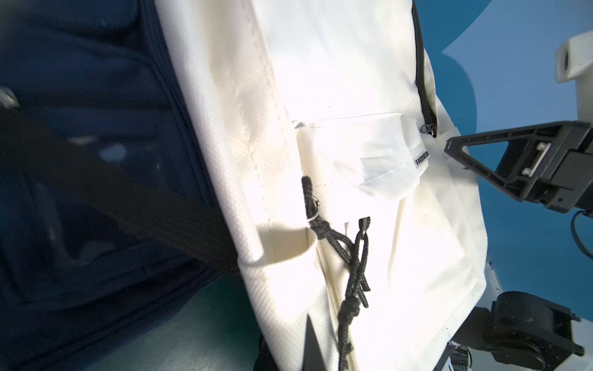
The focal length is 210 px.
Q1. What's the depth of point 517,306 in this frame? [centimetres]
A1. It's roughly 29.4 centimetres from the lens.

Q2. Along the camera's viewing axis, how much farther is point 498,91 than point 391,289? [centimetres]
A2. Approximately 26.8 centimetres.

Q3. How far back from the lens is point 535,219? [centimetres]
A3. I'd say 43.3 centimetres.

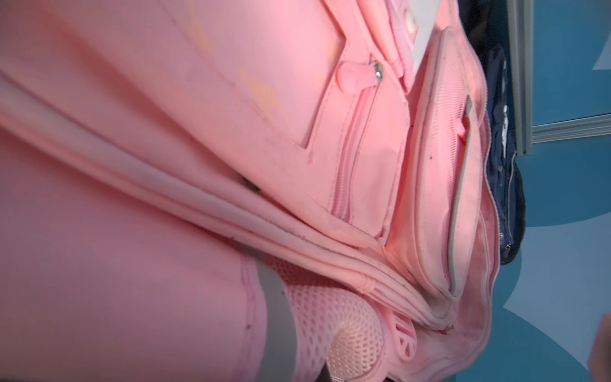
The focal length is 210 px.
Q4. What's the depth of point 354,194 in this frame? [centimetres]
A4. It's roughly 11.4 centimetres from the lens.

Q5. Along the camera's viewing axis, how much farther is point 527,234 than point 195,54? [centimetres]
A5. Approximately 48.4 centimetres.

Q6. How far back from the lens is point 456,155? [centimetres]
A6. I'd say 19.6 centimetres.

